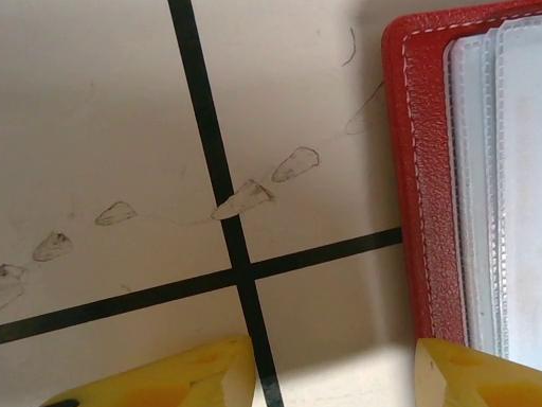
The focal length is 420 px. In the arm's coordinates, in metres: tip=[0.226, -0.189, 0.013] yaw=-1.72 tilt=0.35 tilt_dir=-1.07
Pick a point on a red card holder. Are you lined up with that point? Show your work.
Red card holder: pixel (416, 40)
Where the gripper would land: (327, 343)
Gap right in the image ≈ 0.014 m
Gap up in the image ≈ 0.067 m
Image right, in the arm's axes = (cos(yaw), sin(yaw)) = (cos(-1.72), sin(-1.72)) = (-0.149, -0.989)
Image up, in the arm's axes = (-sin(yaw), cos(yaw)) = (0.989, -0.149)
Move = gap right × image right + gap up × image up = 0.014 × (-0.149, -0.989) + 0.067 × (0.989, -0.149) = (0.064, -0.024) m
New position = tip + move = (0.226, -0.189) + (0.064, -0.024) = (0.290, -0.213) m
Length of the move = √(0.064² + (-0.024)²) = 0.068 m
Lined up (within 0.02 m)? 0.068 ≥ 0.02, so no
